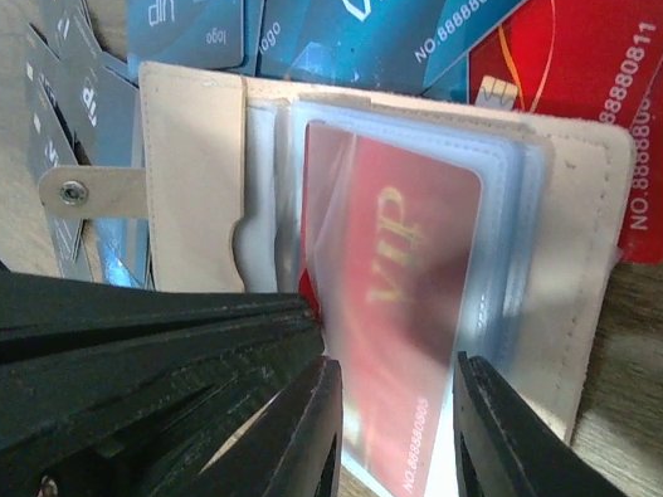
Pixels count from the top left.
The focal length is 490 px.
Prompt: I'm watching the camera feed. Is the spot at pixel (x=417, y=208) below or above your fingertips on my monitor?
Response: Above.

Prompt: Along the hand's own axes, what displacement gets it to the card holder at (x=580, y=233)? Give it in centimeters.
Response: right: 3, then up: 3, then forward: 1

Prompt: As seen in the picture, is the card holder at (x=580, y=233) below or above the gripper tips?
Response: Above.

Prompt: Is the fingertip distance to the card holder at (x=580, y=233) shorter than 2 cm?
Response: No.

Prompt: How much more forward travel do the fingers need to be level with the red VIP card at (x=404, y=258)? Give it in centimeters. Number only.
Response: 2

